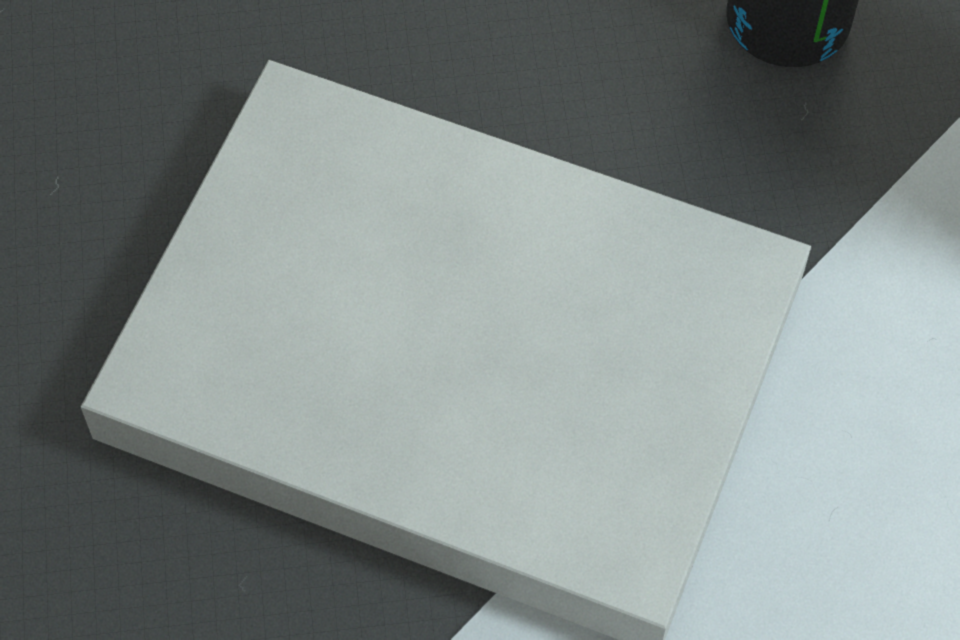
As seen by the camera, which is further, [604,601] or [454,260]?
[454,260]

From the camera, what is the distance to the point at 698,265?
2.654 feet

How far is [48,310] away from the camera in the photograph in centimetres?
83.5

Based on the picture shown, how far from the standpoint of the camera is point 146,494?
2.623ft

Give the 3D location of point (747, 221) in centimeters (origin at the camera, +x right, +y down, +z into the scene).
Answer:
(10.8, -4.0, 85.5)

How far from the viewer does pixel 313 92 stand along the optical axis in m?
0.845

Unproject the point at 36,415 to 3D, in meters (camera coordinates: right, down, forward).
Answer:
(-0.170, 0.037, 0.814)

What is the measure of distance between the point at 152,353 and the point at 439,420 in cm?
11.1

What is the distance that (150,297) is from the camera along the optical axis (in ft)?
2.631

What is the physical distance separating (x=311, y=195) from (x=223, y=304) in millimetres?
57

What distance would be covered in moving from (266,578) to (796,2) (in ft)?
1.011

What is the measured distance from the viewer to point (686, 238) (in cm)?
81.4

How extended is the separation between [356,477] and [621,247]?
13.8 centimetres

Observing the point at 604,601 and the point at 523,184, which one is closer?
the point at 604,601

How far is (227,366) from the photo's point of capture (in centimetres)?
78.9

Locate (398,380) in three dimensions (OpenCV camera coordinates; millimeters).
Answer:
(-30, 22, 786)

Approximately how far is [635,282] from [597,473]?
3.17 inches

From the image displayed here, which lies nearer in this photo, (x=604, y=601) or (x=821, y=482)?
(x=604, y=601)

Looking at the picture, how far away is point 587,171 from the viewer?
2.717ft

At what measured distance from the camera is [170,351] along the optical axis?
791mm
